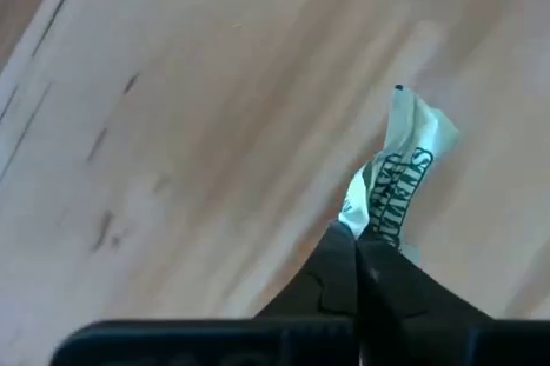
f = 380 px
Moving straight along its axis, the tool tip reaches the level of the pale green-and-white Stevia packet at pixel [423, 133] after 18 millimetres.
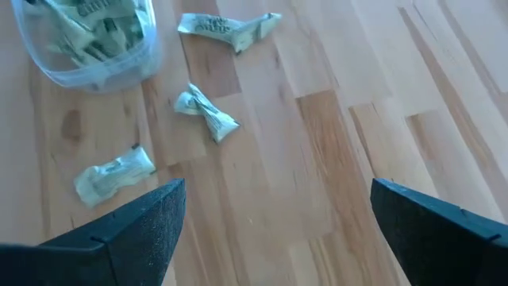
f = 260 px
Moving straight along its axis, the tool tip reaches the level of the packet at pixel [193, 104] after 121 millimetres.
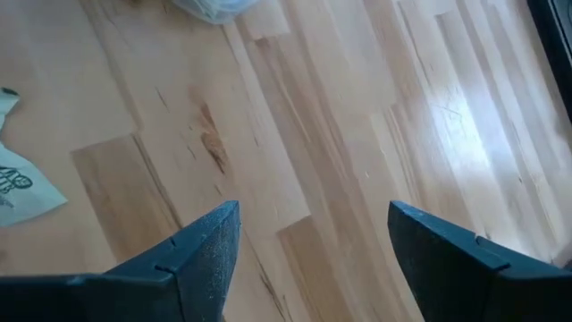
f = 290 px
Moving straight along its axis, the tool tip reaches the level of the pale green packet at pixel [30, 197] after 46 millimetres.
